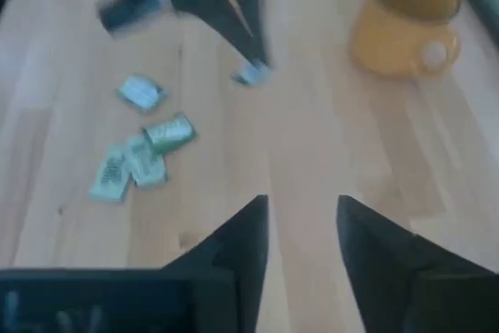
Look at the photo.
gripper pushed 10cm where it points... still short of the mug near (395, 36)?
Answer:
yep
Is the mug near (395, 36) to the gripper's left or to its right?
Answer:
right
